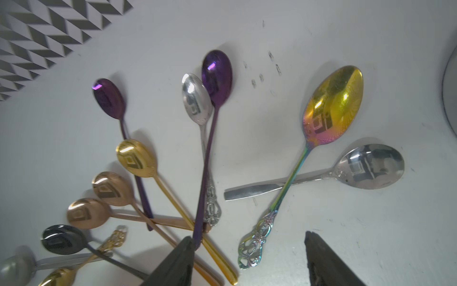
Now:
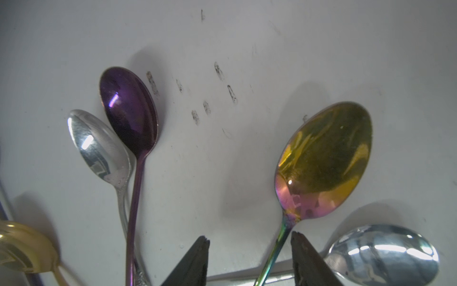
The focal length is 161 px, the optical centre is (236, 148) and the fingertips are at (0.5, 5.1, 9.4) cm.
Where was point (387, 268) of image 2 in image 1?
[375, 172]
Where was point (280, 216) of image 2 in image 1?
[304, 142]
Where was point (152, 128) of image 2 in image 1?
[228, 88]
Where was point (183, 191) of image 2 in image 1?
[241, 129]
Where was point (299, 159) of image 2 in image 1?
[318, 103]
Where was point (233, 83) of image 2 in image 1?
[279, 63]
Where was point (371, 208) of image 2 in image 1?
[365, 139]
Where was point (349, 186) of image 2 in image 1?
[348, 118]
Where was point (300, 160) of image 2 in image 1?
[318, 104]
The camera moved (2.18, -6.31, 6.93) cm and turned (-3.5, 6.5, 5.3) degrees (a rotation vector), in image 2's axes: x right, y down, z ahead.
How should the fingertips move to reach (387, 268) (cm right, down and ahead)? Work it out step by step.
In image 1: (375, 172)
Lens distortion: small
With the camera's turn undone = (375, 172) rotated by (3.5, -6.5, -5.3) degrees = (346, 149)
Shift in y = 149 - 268 = -119 px
Pixels from centre = 149 - 148 = 1 px
Depth = (focal length · move down - pixels from centre · move ahead) / shift = (161 · (-6.31) - 1 · 6.93) / (-119) = (-1015.91 - 6.93) / (-119) = -1022.84 / (-119) = 8.6 cm
Right of the camera ≈ 8.1 cm
Down from the camera ≈ 6.1 cm
Offset = (right, down, depth) - fingertips = (8.1, 6.1, 8.6) - (0.5, 5.1, 9.4) = (7.6, 1.0, -0.8) cm
Would closing now pinch that exact spot? no
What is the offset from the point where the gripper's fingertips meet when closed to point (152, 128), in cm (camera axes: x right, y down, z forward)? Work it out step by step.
In image 1: (228, 88)
Lens distortion: small
With the camera's turn undone = (228, 88) rotated by (3.5, -6.5, -5.3) degrees = (203, 77)
Shift in x = 203 - 152 = 51 px
Pixels from centre = 203 - 236 = -33 px
Depth = (focal length · move right - pixels from centre · move ahead) / shift = (161 · 2.18 - (-33) · 6.93) / 51 = (350.98 - (-228.69)) / 51 = 579.67 / 51 = 11.4 cm
Right of the camera = (x - centre x) · depth / focal length = (152 - 236) · 11.4 / 161 = -5.9 cm
Down from the camera = (y - centre y) · depth / focal length = (128 - 148) · 11.4 / 161 = -1.4 cm
Offset = (right, down, depth) - fingertips = (-5.9, -1.4, 11.4) - (0.5, 5.1, 9.4) = (-6.4, -6.5, 2.0) cm
Would closing now pinch that exact spot? no
